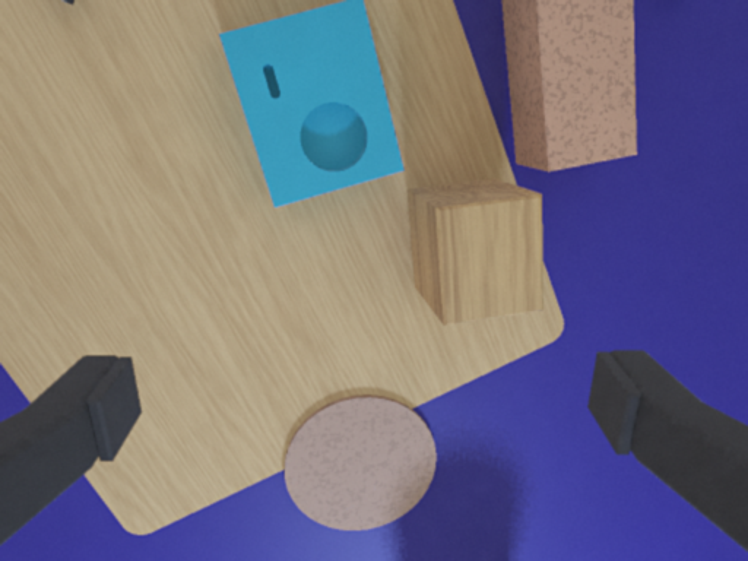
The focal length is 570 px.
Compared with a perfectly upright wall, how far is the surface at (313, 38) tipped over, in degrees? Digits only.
90
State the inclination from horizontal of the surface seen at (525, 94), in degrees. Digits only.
90
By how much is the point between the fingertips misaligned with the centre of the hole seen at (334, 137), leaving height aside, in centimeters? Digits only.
3.7
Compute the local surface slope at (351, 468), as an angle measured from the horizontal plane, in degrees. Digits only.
0
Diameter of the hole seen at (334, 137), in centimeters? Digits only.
3.3
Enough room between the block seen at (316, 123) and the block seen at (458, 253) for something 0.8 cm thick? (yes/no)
yes
